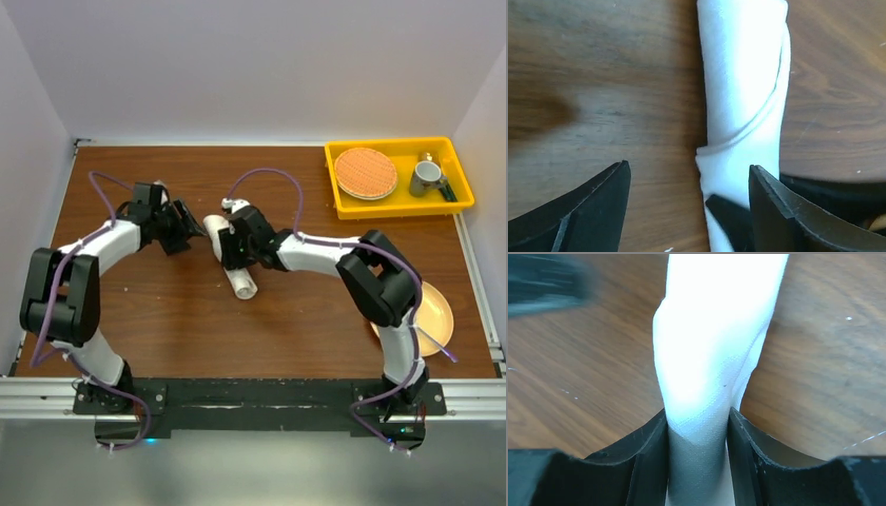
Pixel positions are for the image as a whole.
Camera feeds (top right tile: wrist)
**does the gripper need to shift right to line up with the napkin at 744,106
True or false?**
true

